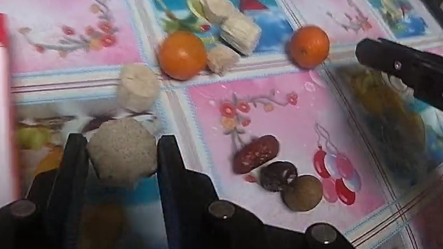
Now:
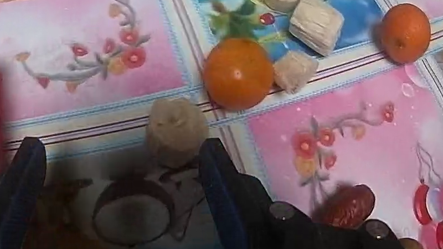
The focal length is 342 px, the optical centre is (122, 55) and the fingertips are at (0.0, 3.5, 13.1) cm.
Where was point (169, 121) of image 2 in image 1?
[135, 77]
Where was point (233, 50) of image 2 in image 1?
[181, 37]
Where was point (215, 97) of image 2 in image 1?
[166, 69]
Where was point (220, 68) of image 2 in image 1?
[171, 48]
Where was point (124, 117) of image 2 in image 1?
[100, 77]
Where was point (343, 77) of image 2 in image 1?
[258, 71]
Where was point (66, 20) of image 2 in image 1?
[58, 10]
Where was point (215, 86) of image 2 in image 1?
[166, 61]
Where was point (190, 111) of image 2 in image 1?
[149, 73]
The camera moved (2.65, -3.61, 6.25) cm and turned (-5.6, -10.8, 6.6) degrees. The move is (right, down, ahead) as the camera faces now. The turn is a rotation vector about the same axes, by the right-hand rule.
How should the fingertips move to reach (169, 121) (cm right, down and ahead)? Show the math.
In image 1: (135, 77)
Lens distortion: small
Corrected for the turn = (135, 77) rotated by (5.6, 10.8, -6.6) degrees = (201, 38)
Disparity in y = 38 − 121 = -83 px
Pixels from centre = 38 − 55 = -17 px
Depth = (focal length × move down − pixels from centre × move ahead) / disparity = (342 × (-3.61) − (-17) × 6.25) / (-83) = (-1234.62 − (-106.25)) / (-83) = -1128.37 / (-83) = 13.6 cm
Right of the camera = (x − centre x) × depth / focal length = (169 − 122) × 13.6 / 342 = 1.9 cm
Down from the camera = (y − centre y) × depth / focal length = (121 − 55) × 13.6 / 342 = 2.6 cm
From the fingertips = (right, down, depth) − fingertips = (1.9, 2.6, 13.6) − (0.0, 3.5, 13.1) = (1.9, -0.9, 0.5) cm
Is that point where the fingertips would close? maybe
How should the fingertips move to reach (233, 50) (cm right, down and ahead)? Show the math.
In image 1: (181, 37)
Lens distortion: small
Corrected for the turn = (181, 37) rotated by (5.6, 10.8, -6.6) degrees = (247, -10)
Disparity in y = -10 − 50 = -60 px
Pixels from centre = -10 − 55 = -65 px
Depth = (focal length × move down − pixels from centre × move ahead) / disparity = (342 × (-3.61) − (-65) × 6.25) / (-60) = (-1234.62 − (-406.25)) / (-60) = -828.37 / (-60) = 13.8 cm
Right of the camera ≈ 4.6 cm
Down from the camera ≈ -0.2 cm
From the fingertips = (right, down, depth) − fingertips = (4.6, -0.2, 13.8) − (0.0, 3.5, 13.1) = (4.6, -3.7, 0.7) cm
Is that point where the fingertips would close? no
